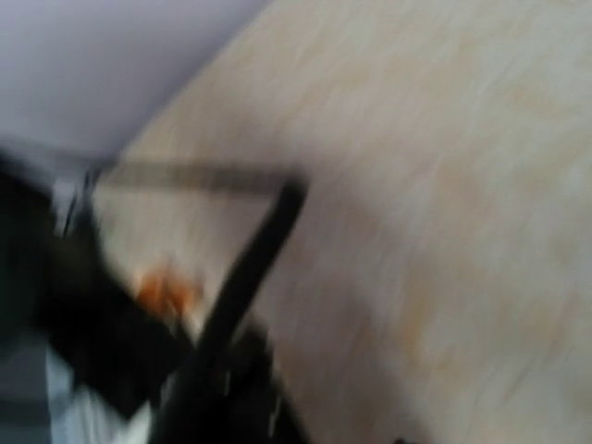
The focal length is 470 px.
Prompt: Estimate depth: point (462, 289).
Response: approximately 10.2 in

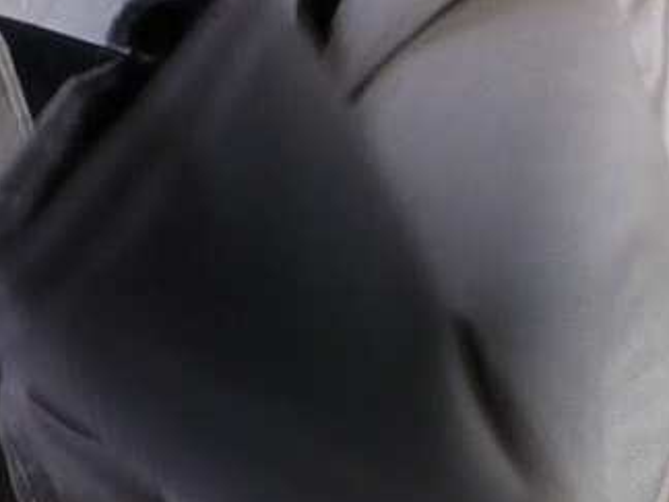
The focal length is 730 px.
Prompt: Estimate depth: point (329, 391).
Response: approximately 2.5 in

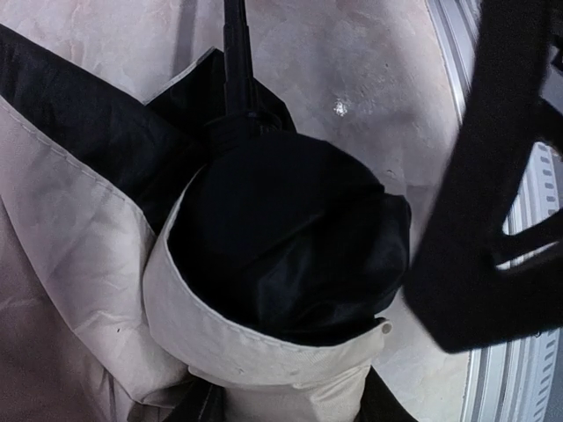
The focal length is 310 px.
Prompt: Estimate depth: point (405, 122).
Response: approximately 5.8 in

